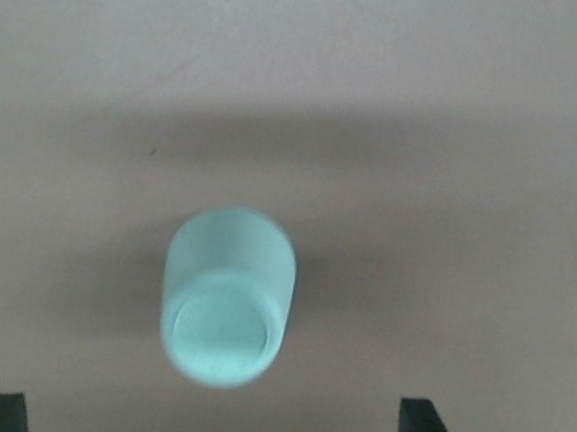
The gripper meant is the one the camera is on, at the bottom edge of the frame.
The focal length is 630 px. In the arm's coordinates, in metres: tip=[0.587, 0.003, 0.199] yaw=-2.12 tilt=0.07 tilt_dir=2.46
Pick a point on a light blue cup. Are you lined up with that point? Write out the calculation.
Light blue cup: at (230, 271)
Where the gripper would land: (239, 243)
Offset right in the image ≈ -0.003 m
Offset up in the image ≈ -0.005 m
Image right, in the arm's axes = (cos(yaw), sin(yaw)) = (cos(-2.12), sin(-2.12)) = (-0.522, -0.853)
Image up, in the arm's axes = (-sin(yaw), cos(yaw)) = (0.853, -0.522)
Move = offset right × image right + offset up × image up = -0.003 × (-0.522, -0.853) + (-0.005) × (0.853, -0.522) = (-0.003, 0.005) m
Target = tip + move = (0.587, 0.003) + (-0.003, 0.005) = (0.584, 0.008) m
Length of the move = √((-0.003)² + 0.005²) = 0.006 m
Lined up (within 0.02 m)? 0.006 < 0.02, so yes
